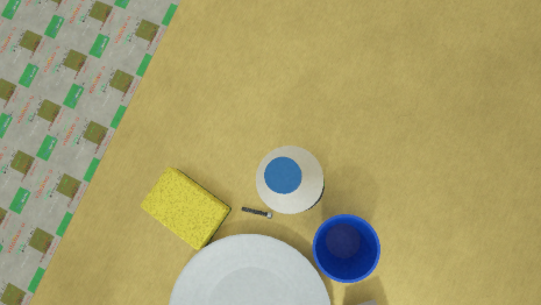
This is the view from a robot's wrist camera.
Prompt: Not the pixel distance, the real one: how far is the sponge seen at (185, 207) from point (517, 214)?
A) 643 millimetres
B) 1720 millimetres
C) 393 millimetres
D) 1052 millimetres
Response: C) 393 millimetres

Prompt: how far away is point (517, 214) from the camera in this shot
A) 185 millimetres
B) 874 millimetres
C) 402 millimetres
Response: C) 402 millimetres

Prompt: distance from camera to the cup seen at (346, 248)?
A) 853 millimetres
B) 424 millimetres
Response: B) 424 millimetres

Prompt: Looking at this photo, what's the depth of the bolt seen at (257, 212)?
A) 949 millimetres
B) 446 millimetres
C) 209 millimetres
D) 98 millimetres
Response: B) 446 millimetres

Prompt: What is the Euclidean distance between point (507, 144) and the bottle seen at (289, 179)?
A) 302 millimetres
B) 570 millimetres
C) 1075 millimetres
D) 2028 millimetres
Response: A) 302 millimetres

